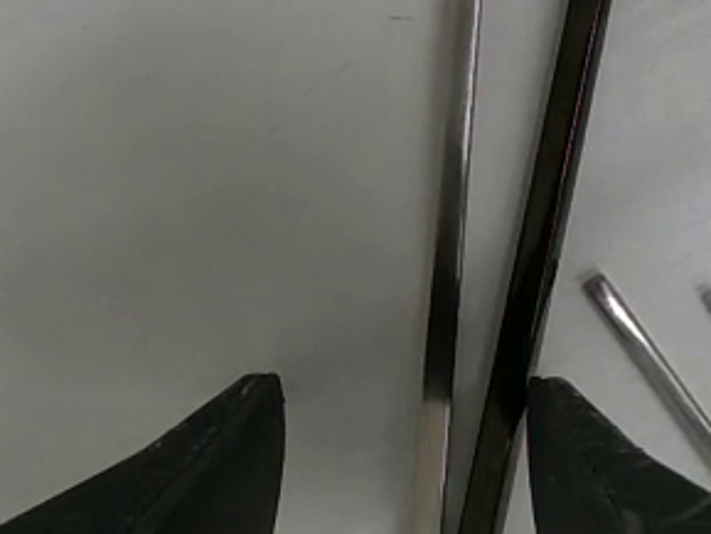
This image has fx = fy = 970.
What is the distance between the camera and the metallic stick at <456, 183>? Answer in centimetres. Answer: 14.0
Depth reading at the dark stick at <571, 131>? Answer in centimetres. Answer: 13.5
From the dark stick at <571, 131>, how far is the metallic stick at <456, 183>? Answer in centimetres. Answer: 1.8
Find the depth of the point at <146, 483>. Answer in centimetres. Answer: 10.0
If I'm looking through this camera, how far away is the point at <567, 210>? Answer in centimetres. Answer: 14.0
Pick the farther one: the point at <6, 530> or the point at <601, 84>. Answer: point at <601, 84>
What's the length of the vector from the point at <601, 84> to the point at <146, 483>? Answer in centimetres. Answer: 8.1
